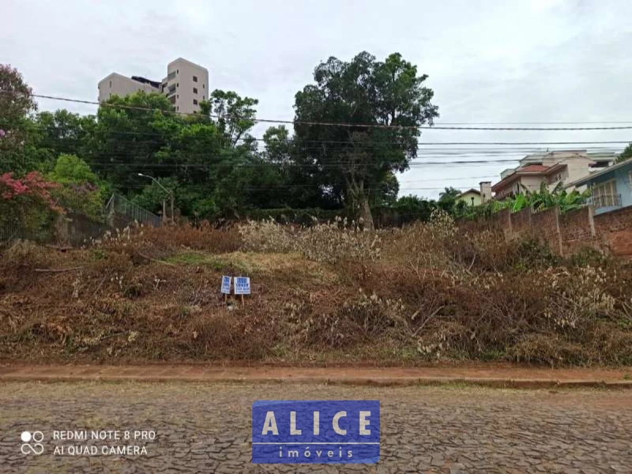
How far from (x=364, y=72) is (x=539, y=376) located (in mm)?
27260

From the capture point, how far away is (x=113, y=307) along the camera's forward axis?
927 centimetres

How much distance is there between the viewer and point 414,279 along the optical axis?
1004 cm

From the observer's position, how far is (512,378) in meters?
7.38

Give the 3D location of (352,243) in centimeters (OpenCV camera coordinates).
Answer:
(100, 18, 1248)

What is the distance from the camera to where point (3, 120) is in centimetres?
1428

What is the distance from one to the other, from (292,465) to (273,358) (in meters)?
4.76

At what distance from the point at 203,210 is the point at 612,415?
3103 cm

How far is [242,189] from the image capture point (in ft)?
110

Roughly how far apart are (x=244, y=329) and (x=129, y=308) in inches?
98.4

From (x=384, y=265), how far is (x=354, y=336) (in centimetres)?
297

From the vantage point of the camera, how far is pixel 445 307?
9.52 m

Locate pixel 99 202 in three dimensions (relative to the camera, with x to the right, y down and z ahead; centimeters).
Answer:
(-959, -153, 2017)

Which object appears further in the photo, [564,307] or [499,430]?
[564,307]

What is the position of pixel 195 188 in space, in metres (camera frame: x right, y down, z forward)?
(-9.42, -3.81, 35.69)

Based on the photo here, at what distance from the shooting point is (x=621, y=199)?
23.9 metres

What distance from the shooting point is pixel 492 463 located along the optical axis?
3.74 m

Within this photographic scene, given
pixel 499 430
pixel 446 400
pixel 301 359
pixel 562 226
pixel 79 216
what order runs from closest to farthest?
pixel 499 430 → pixel 446 400 → pixel 301 359 → pixel 562 226 → pixel 79 216

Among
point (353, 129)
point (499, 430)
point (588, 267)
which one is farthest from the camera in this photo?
point (353, 129)

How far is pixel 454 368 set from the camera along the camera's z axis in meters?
8.11

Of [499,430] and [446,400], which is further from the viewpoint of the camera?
[446,400]

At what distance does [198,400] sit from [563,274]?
847cm

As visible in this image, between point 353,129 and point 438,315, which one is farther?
point 353,129
